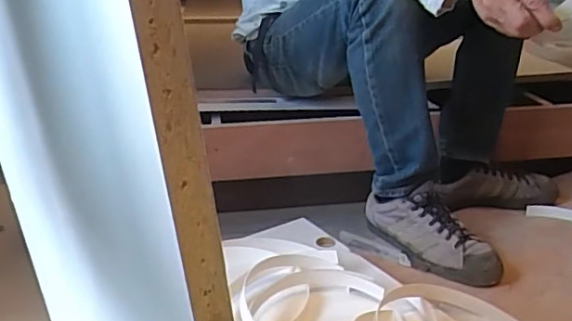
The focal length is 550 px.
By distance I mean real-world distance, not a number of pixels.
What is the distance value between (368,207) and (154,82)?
84.4 cm

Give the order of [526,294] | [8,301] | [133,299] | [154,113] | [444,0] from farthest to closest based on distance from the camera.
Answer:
1. [8,301]
2. [526,294]
3. [444,0]
4. [133,299]
5. [154,113]

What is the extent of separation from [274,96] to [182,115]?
95.0cm

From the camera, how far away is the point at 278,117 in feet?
3.561

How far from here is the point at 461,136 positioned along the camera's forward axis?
3.524ft

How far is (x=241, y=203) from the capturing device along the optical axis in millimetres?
1304

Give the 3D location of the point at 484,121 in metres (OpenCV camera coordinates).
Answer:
(0.379, -0.076, 1.058)

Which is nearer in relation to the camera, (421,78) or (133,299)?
(133,299)

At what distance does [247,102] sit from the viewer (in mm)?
1159

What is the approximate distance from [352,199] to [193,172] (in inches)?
43.24

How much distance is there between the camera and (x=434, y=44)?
1107 millimetres

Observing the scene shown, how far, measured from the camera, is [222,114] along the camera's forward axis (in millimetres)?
1084

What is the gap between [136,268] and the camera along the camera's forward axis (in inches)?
11.39

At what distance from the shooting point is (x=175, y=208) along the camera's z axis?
0.223m

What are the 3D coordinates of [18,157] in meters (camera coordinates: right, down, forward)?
(-0.198, -0.002, 0.405)

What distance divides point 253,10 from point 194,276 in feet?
3.078

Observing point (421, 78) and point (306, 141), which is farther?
point (306, 141)

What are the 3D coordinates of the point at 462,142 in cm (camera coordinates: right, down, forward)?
(34.2, -3.5, 107.2)

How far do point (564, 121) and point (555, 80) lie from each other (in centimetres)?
11.8

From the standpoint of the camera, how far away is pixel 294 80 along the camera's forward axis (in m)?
1.064

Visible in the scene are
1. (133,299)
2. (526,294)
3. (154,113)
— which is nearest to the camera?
(154,113)

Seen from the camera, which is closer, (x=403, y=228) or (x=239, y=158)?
(x=403, y=228)

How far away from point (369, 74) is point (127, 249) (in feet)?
2.022
